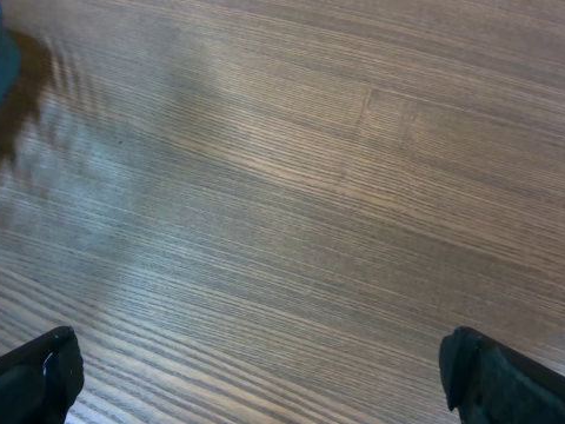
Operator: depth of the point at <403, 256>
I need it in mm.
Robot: 265 mm.
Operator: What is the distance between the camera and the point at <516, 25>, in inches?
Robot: 13.1 in.
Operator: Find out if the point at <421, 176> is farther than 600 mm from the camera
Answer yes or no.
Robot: No.
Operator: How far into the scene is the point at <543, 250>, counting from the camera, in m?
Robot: 0.271 m.
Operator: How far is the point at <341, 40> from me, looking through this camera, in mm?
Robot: 319 mm.
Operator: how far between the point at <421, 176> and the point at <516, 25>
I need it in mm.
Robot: 172 mm.
